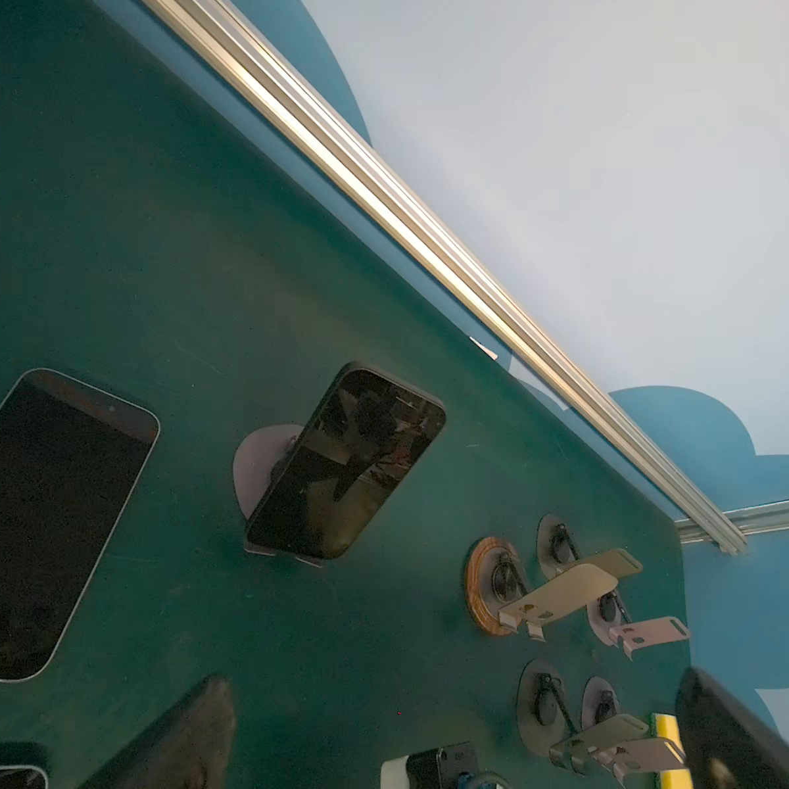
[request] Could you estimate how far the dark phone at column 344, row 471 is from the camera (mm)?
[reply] 268
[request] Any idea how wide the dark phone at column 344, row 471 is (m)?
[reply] 0.068
